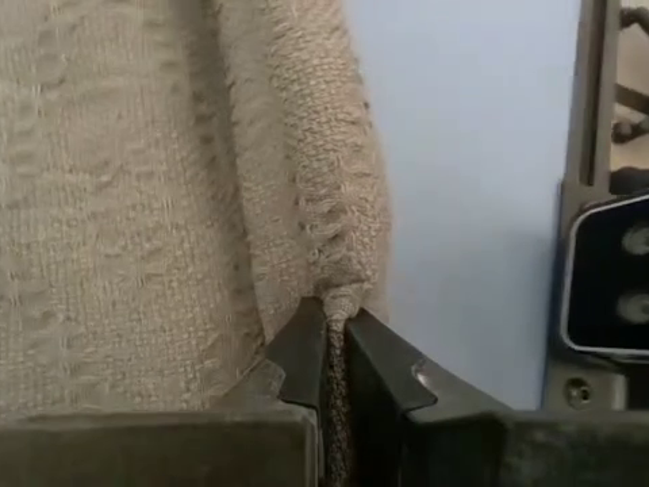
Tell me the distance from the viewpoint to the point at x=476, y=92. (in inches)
6 in
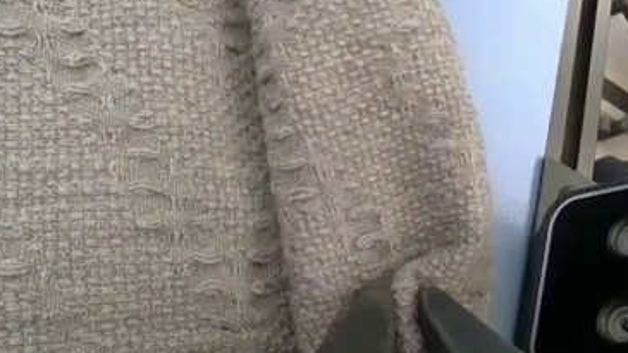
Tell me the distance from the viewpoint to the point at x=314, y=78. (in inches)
4 in
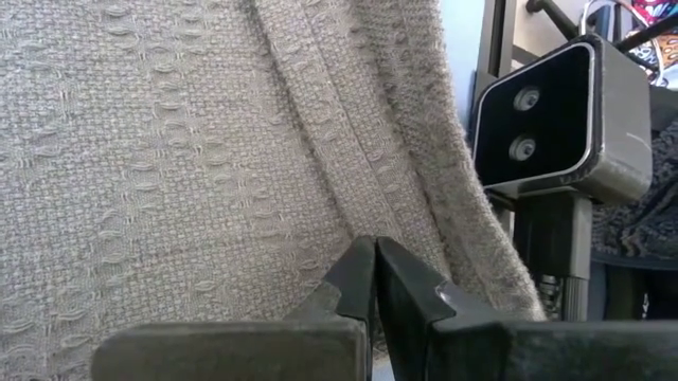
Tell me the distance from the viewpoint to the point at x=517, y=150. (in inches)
4 in
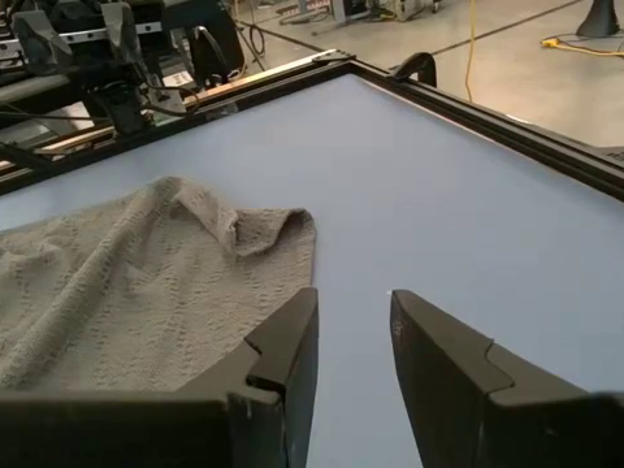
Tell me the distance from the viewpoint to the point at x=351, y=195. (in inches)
19 in
